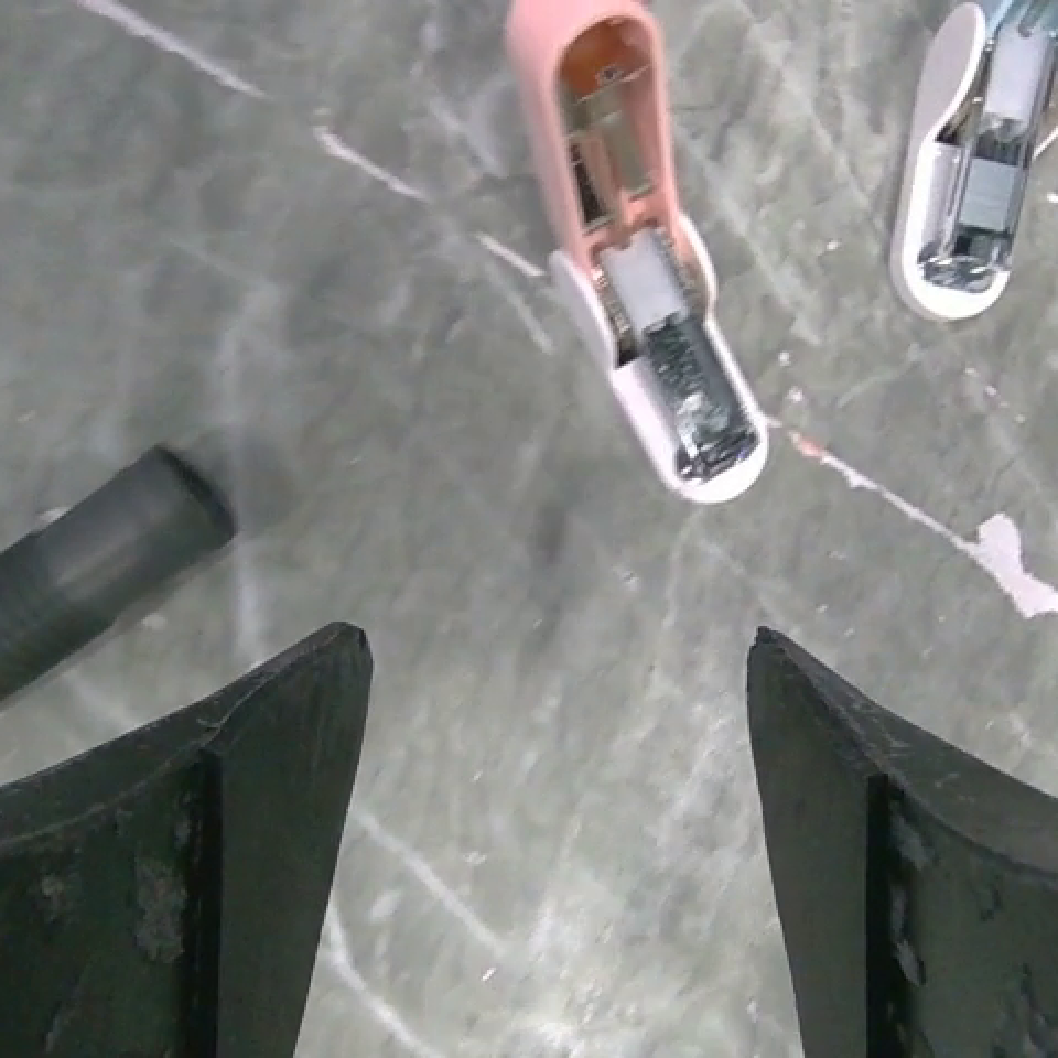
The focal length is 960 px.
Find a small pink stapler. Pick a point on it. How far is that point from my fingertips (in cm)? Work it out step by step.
Where the fingertips would meet: at (553, 647), depth ≈ 14.9 cm
Small pink stapler: at (631, 263), depth ≈ 19.8 cm
Forward = object depth - fingertip depth = 19.8 - 14.9 = 4.9 cm
Right of the fingertips ≈ 1.4 cm
Down from the fingertips ≈ -7.4 cm
Distance = √(forward² + right² + down²) = √(4.9² + 1.4² + (-7.4)²) = 9.0 cm
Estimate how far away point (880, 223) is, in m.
0.226
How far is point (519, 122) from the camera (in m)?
0.213
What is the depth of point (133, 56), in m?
0.200
